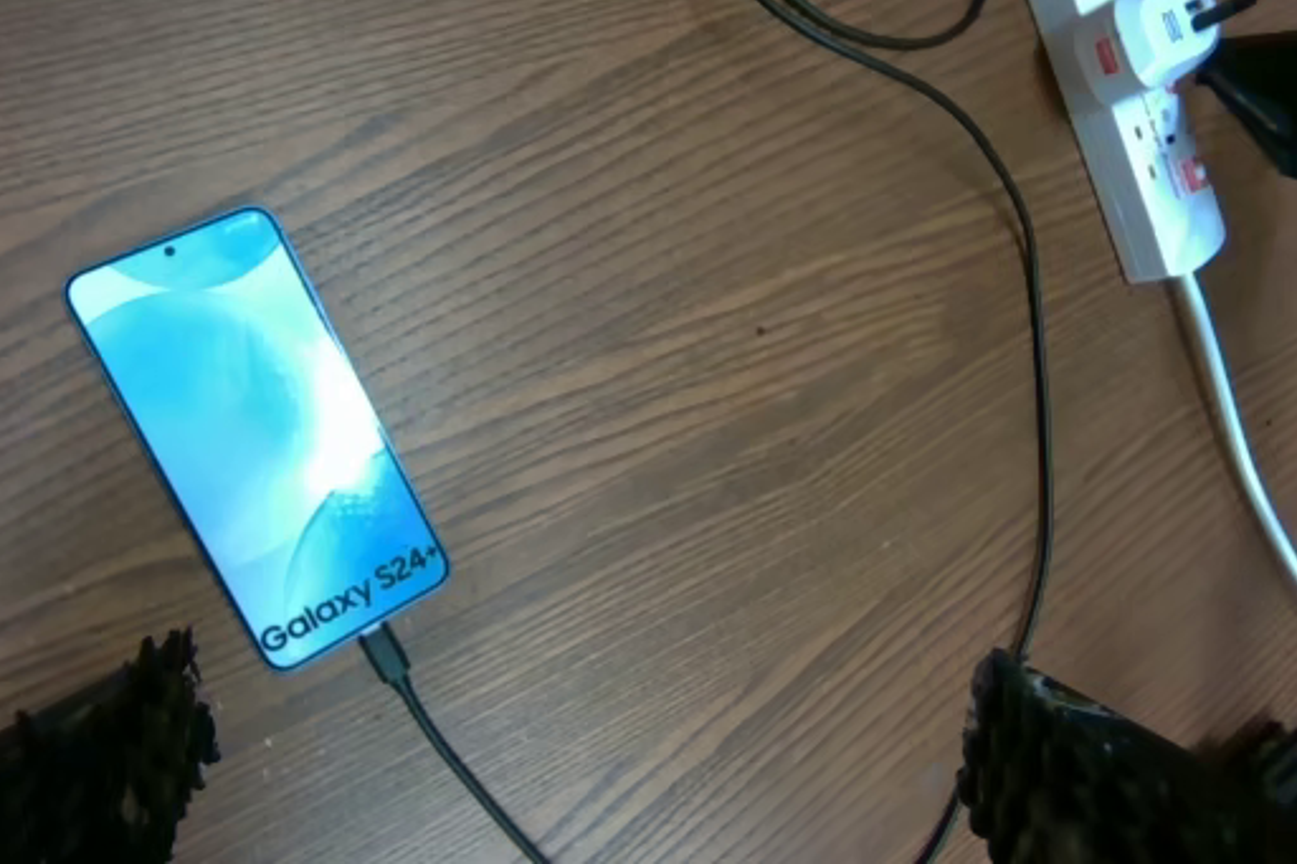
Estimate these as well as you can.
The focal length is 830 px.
What's the overall length of the phone at x=236, y=383 in millimeters?
Answer: approximately 155 mm
Determine whether the phone at x=236, y=383 is narrower than 160 mm.
Answer: yes
